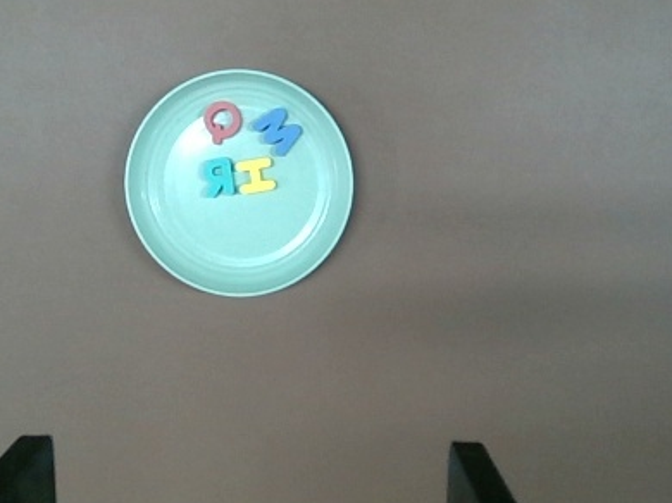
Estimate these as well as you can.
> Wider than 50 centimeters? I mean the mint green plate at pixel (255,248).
No.
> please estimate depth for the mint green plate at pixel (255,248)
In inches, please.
24.1
